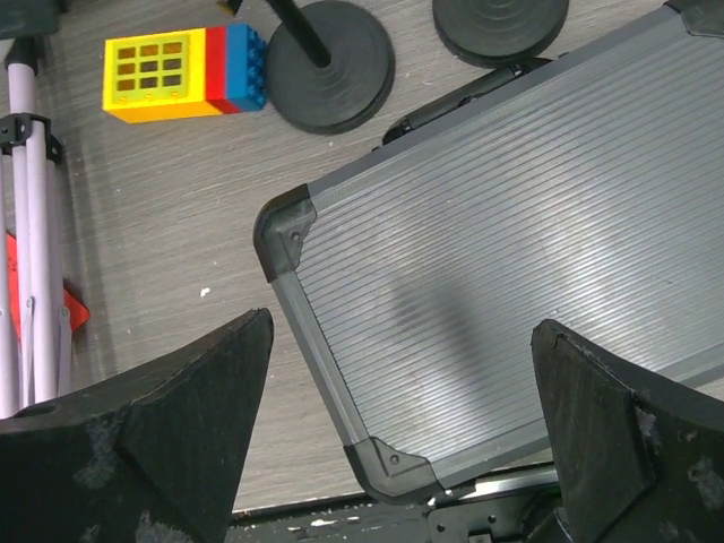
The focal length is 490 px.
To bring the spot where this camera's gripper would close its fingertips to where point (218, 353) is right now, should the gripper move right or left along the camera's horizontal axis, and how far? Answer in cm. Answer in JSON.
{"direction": "left", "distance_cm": 4.4}

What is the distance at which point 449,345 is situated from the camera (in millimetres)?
287

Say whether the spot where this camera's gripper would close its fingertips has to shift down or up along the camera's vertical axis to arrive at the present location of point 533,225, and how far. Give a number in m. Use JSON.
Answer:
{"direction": "up", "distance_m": 0.044}

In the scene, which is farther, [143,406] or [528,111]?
[528,111]

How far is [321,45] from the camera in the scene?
392mm

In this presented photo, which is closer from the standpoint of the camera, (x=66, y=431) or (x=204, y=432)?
(x=66, y=431)

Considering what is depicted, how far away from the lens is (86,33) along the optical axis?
1.623 ft

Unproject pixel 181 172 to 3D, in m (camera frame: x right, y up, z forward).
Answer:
(-0.162, 0.090, 0.460)

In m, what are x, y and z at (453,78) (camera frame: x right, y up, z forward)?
(0.076, 0.160, 0.400)

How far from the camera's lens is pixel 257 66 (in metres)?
0.420

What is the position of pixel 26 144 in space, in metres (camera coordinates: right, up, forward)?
(-0.283, 0.108, 0.441)

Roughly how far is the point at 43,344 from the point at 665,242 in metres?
0.447

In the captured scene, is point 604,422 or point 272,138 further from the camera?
point 272,138

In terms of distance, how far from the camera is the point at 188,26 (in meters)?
0.466

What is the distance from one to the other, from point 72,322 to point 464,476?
382mm

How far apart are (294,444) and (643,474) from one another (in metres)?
0.372

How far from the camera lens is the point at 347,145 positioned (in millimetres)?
421

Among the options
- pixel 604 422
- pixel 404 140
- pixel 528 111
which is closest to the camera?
pixel 604 422

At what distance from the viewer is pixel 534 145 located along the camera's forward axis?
27.3 cm

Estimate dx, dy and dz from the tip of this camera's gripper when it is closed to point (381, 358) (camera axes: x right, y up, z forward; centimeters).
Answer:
(0.1, -3.5, 14.7)

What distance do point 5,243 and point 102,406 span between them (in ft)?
1.430

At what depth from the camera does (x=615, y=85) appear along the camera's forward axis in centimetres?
26.2

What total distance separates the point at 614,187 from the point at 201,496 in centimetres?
25.5

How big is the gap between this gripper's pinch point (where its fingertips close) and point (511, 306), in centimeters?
14.9

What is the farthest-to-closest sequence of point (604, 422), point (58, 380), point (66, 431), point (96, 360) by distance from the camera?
point (96, 360)
point (58, 380)
point (604, 422)
point (66, 431)

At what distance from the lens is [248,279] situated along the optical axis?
0.436 meters

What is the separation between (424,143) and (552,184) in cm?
7.8
